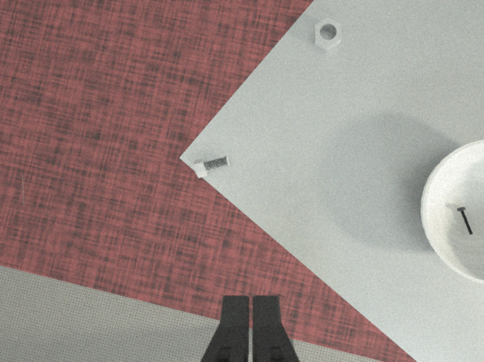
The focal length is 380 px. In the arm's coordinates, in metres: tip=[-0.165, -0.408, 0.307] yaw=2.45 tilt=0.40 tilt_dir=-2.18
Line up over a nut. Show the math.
Nut: pixel (330, 27)
Going straight down, the gripper lands at: (263, 213)
Offset right in the picture ≈ 0.069 m
Offset up in the picture ≈ 0.185 m
Picture right, in the arm's axes = (cos(yaw), sin(yaw)) = (cos(2.45), sin(2.45)) = (-0.770, 0.638)
Picture up, in the arm's axes = (-sin(yaw), cos(yaw)) = (-0.638, -0.770)
Move = offset right × picture right + offset up × picture up = 0.069 × (-0.770, 0.638) + 0.185 × (-0.638, -0.770) = (-0.171, -0.098) m
Goal = tip + move = (-0.165, -0.408) + (-0.171, -0.098) = (-0.336, -0.506) m
Distance to move = √((-0.171)² + (-0.098)²) = 0.197 m
Already lined up (within 0.02 m)? 0.197 ≥ 0.02, so no
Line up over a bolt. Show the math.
Bolt: pixel (208, 165)
Going straight down, the gripper lands at: (263, 213)
Offset right in the picture ≈ -0.053 m
Offset up in the picture ≈ 0.047 m
Picture right, in the arm's axes = (cos(yaw), sin(yaw)) = (cos(2.45), sin(2.45)) = (-0.770, 0.638)
Picture up, in the arm's axes = (-sin(yaw), cos(yaw)) = (-0.638, -0.770)
Move = offset right × picture right + offset up × picture up = -0.053 × (-0.770, 0.638) + 0.047 × (-0.638, -0.770) = (0.011, -0.070) m
Goal = tip + move = (-0.165, -0.408) + (0.011, -0.070) = (-0.154, -0.478) m
Distance to move = √(0.011² + (-0.070)²) = 0.071 m
Already lined up (within 0.02 m)? 0.071 ≥ 0.02, so no
